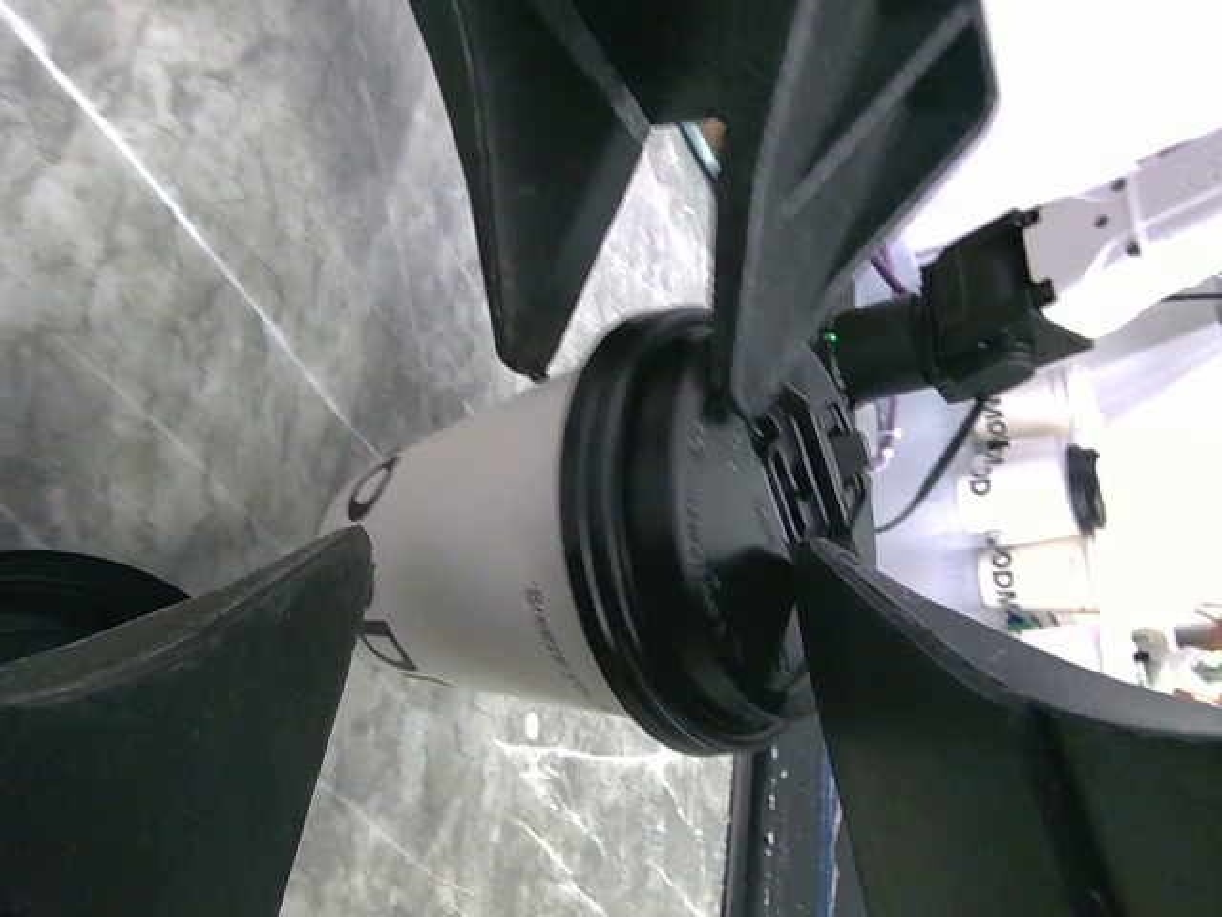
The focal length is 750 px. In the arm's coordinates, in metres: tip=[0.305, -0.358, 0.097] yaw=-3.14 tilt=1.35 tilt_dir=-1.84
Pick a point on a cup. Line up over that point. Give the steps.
Cup: pixel (583, 549)
Spot straight below the gripper: (578, 552)
Gap right in the picture ≈ -0.020 m
Gap up in the picture ≈ -0.006 m
Picture right, in the arm's axes = (cos(yaw), sin(yaw)) = (cos(-3.14), sin(-3.14)) = (-1.000, -0.002)
Picture up, in the arm's axes = (-sin(yaw), cos(yaw)) = (0.002, -1.000)
Move = gap right × picture right + gap up × picture up = -0.020 × (-1.000, -0.002) + (-0.006) × (0.002, -1.000) = (0.020, 0.006) m
Target = tip + move = (0.305, -0.358) + (0.020, 0.006) = (0.325, -0.352) m
Distance to move = √(0.020² + 0.006²) = 0.021 m
Lined up to begin with (within 0.02 m)? 0.021 ≥ 0.02, so no
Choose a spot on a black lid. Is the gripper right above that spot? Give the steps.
Black lid: pixel (690, 501)
Spot straight below the gripper: (578, 552)
Gap right in the picture ≈ -0.008 m (as if seen from straight overhead; perspective puts the point's pixel right of the landing spot)
Gap up in the picture ≈ 0.003 m
Picture right, in the arm's axes = (cos(yaw), sin(yaw)) = (cos(-3.14), sin(-3.14)) = (-1.000, -0.002)
Picture up, in the arm's axes = (-sin(yaw), cos(yaw)) = (0.002, -1.000)
Move = gap right × picture right + gap up × picture up = -0.008 × (-1.000, -0.002) + 0.003 × (0.002, -1.000) = (0.008, -0.003) m
Target = tip + move = (0.305, -0.358) + (0.008, -0.003) = (0.313, -0.361) m
Distance to move = √(0.008² + (-0.003)²) = 0.009 m
Lined up (within 0.02 m)? 0.009 < 0.02, so yes
